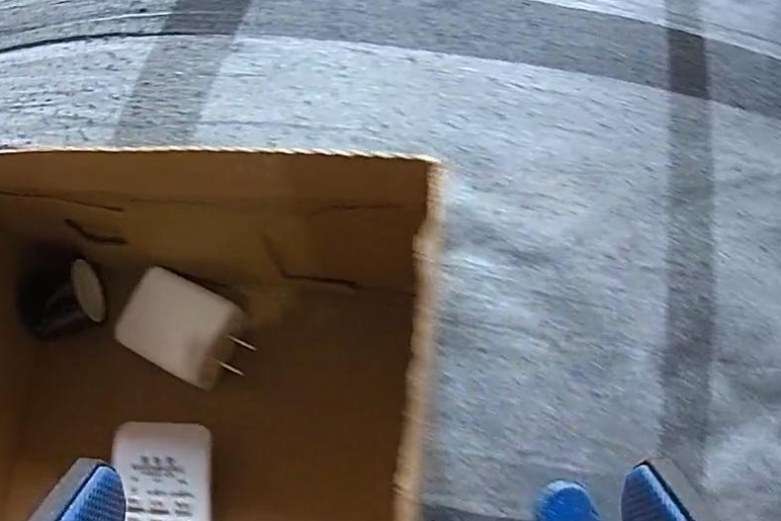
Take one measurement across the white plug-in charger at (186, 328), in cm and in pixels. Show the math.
True size ≈ 4.2 cm
Edge pixels: (166, 370), (206, 289)
Size in pixels = √((206 − 166)² + (370 − 289)²) = 90 px
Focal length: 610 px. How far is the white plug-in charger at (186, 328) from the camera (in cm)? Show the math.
Depth = focal length × true size ÷ size in pixels = 610 × 4.2 ÷ 90 = 28.5 cm
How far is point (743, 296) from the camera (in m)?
0.276
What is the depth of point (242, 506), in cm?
26.2
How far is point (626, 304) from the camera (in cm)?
28.2
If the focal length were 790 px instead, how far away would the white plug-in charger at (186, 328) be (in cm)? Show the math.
Depth = focal length × true size ÷ size in pixels = 790 × 4.2 ÷ 90 = 36.9 cm
